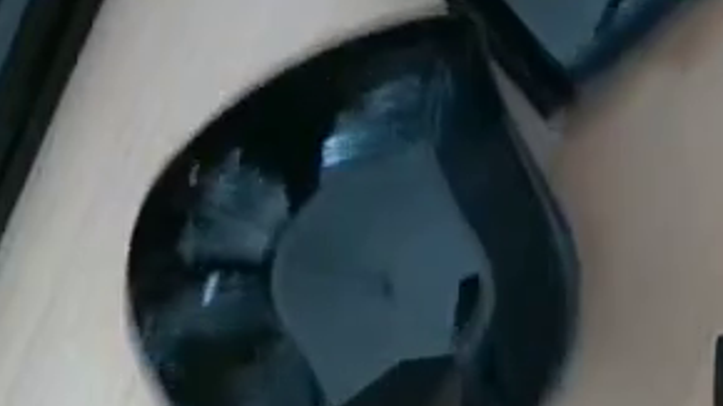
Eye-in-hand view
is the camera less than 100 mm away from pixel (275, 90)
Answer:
no
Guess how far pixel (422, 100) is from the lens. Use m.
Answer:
0.150 m or so.
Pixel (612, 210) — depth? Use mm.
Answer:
Maybe 156 mm.
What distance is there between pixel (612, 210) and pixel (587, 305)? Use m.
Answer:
Somewhere around 0.020 m.
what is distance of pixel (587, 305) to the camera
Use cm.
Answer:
It's 15.7 cm away.
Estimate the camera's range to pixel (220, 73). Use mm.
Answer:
Roughly 191 mm from the viewpoint.
